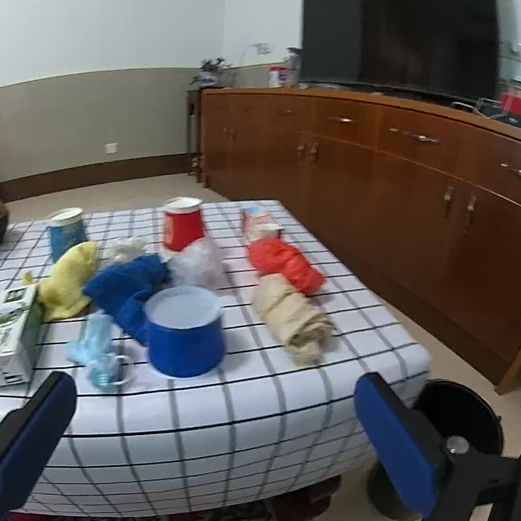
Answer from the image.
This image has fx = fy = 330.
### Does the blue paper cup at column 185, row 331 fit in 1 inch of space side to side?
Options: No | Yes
No

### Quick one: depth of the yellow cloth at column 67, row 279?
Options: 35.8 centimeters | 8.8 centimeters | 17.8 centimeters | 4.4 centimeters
35.8 centimeters

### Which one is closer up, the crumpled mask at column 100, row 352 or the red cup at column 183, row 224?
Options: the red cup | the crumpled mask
the crumpled mask

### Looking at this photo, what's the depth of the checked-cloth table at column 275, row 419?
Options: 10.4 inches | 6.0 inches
10.4 inches

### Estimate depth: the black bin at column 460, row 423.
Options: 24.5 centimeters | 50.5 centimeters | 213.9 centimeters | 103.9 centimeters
50.5 centimeters

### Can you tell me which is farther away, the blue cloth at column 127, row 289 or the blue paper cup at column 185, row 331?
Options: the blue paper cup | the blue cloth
the blue cloth

